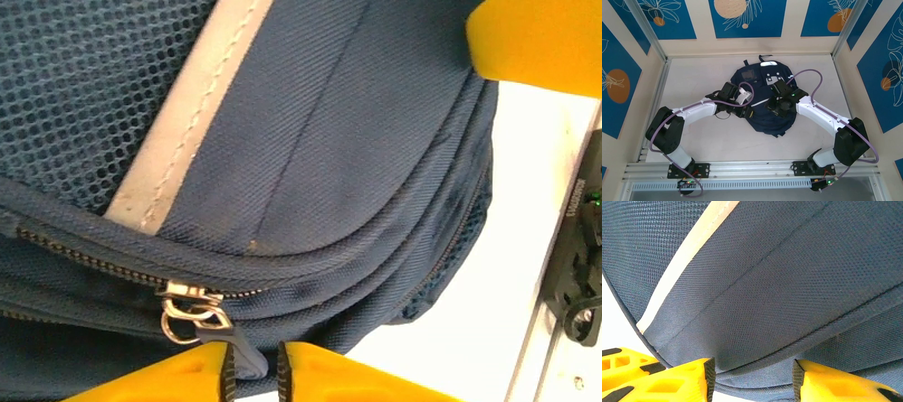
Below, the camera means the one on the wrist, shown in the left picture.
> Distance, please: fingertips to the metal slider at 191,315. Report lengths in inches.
approx 0.7 inches
